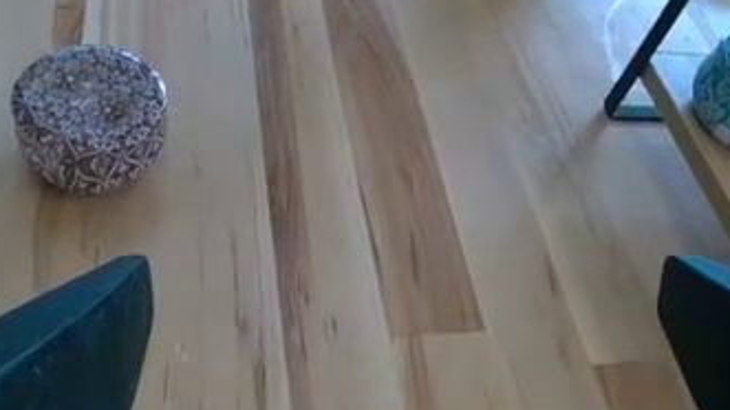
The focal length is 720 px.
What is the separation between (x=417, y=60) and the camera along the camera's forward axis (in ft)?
1.35

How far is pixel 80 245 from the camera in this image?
297 millimetres

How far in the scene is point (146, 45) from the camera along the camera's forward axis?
1.219 feet

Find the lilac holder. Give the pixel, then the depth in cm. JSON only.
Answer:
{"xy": [93, 113], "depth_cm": 28.8}

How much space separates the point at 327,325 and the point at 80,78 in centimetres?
14.7

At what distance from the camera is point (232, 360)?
28.3 centimetres

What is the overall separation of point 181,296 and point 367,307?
0.08m

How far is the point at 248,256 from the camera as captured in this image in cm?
31.2

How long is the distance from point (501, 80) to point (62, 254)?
0.839ft

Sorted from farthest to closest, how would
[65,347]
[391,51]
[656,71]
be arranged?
[391,51] → [656,71] → [65,347]

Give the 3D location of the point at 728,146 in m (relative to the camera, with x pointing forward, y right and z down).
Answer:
(0.352, 0.179, -0.029)

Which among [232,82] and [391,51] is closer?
[232,82]

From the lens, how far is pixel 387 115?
37.9 centimetres

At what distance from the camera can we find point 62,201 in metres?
0.31

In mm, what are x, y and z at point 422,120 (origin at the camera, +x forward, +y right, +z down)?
(382, 31, -46)

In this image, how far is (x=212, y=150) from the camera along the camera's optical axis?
34.0 centimetres

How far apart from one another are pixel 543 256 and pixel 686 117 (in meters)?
0.10

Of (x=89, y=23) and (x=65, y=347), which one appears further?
(x=89, y=23)
